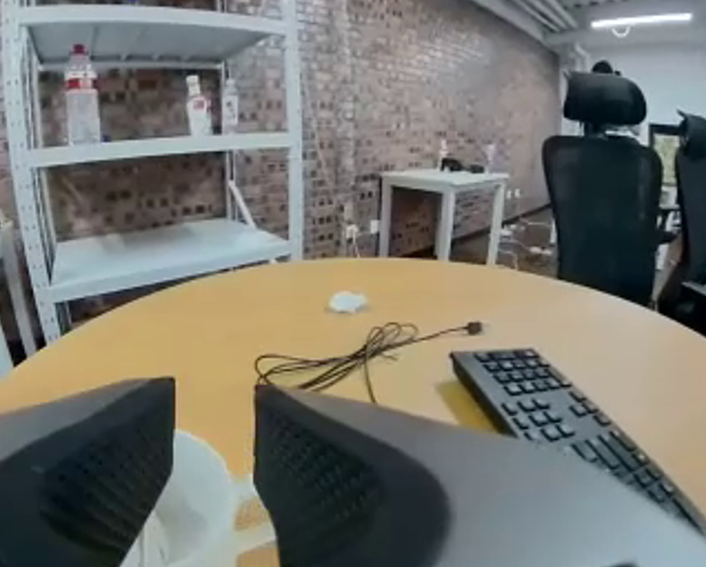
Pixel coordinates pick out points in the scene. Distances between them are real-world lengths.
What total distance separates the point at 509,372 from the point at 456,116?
284.7cm

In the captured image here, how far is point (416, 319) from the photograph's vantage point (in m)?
0.513

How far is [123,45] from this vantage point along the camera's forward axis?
2.665 ft

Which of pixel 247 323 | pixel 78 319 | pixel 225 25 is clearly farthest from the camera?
pixel 78 319

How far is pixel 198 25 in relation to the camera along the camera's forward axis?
0.754m

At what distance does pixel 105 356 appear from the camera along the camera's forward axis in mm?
341

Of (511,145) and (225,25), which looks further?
(511,145)

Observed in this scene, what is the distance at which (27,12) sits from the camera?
1.307 ft

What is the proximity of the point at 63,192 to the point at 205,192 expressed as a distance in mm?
700

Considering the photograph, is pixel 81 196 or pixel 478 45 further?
pixel 478 45

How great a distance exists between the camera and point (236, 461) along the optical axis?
0.262 meters

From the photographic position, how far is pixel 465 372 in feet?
1.202

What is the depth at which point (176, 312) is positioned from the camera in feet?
1.533

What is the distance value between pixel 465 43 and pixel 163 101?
2.606 metres

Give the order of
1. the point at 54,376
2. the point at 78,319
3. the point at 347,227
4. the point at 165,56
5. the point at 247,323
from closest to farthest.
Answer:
the point at 54,376 < the point at 247,323 < the point at 165,56 < the point at 78,319 < the point at 347,227

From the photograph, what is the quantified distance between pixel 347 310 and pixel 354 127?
71.85 inches

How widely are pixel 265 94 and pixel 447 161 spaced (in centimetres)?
144.0

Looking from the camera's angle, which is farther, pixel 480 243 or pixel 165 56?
pixel 480 243

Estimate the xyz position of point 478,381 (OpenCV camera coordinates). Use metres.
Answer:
(0.124, 0.095, 0.346)

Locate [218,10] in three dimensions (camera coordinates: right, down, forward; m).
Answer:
(-0.549, -1.315, 1.201)

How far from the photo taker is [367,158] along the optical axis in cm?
219.2

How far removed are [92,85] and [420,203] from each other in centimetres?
240.3

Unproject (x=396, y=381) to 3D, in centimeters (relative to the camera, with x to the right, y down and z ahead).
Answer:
(4.9, 10.5, 38.3)
